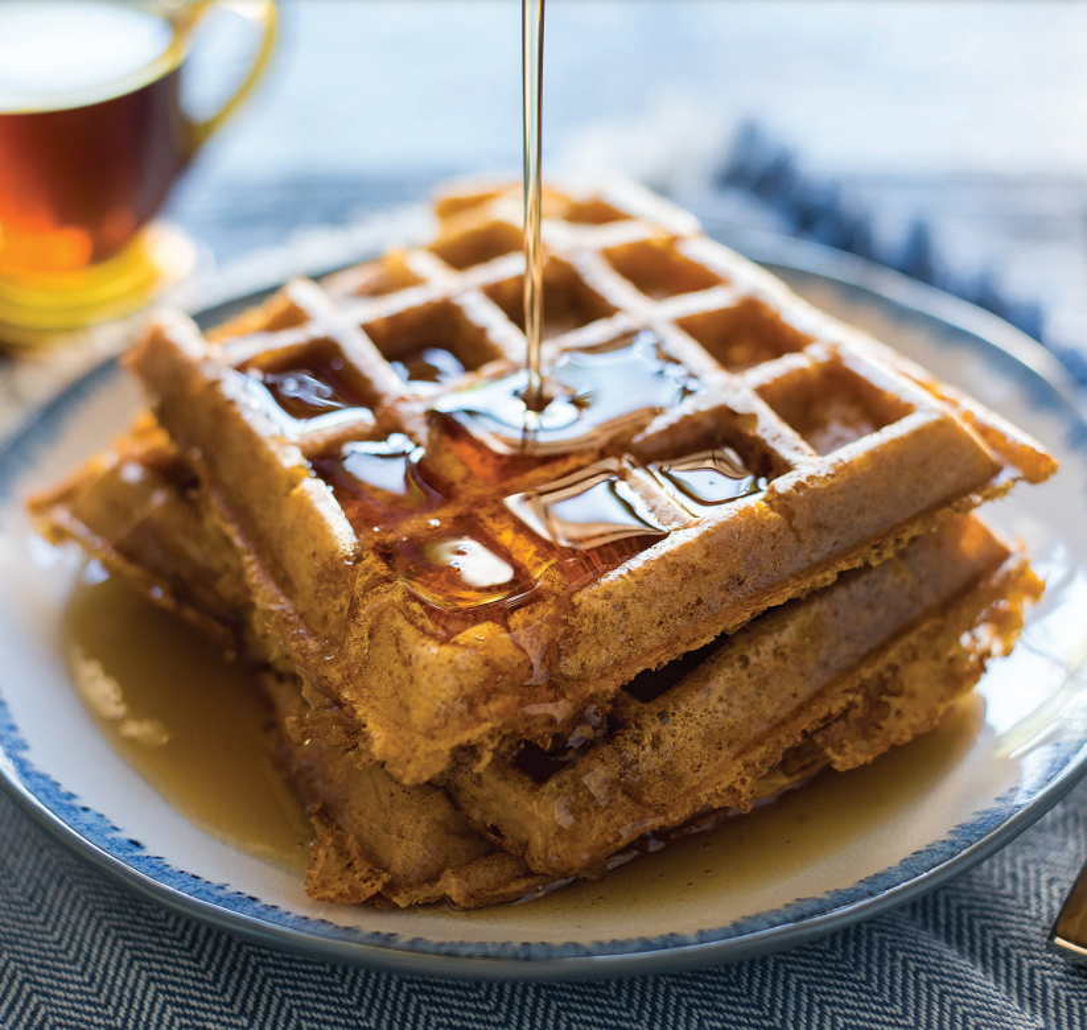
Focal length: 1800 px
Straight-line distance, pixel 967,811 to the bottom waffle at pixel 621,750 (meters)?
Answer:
Roughly 0.049 meters.
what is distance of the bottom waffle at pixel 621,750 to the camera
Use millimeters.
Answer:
I'd estimate 249 millimeters.
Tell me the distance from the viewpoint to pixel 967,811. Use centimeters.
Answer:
I'd estimate 25.0 centimeters.
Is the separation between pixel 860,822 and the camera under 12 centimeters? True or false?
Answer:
false
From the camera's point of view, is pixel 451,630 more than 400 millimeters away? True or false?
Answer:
false
